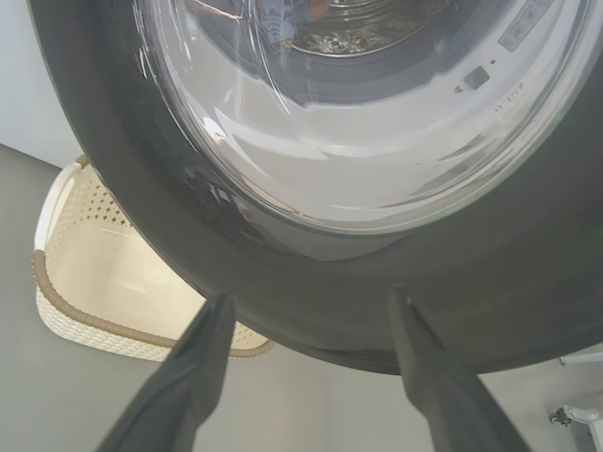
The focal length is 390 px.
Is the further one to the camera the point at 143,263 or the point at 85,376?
the point at 143,263

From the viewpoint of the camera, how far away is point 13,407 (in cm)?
40.8

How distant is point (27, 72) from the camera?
1.297 feet

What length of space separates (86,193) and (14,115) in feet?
0.369

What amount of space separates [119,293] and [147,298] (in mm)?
39

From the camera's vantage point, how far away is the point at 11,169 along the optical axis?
517 mm

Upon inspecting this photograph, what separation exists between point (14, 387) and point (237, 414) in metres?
0.274

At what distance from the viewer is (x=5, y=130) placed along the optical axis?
46.0cm

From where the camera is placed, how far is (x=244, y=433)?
1.779 ft

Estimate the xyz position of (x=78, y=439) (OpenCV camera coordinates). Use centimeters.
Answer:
(-24.6, 23.7, 42.6)

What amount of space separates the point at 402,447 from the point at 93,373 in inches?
22.23

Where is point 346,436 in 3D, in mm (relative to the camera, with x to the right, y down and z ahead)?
(79, 365, 651)

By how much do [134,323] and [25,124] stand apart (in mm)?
280

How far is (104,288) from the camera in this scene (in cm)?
53.5

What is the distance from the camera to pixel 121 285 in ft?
1.808

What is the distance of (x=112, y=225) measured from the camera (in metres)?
0.559

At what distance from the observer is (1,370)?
0.418 m

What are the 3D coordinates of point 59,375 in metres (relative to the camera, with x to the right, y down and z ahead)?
(-0.278, 0.173, 0.448)

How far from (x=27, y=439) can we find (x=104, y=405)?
79 mm
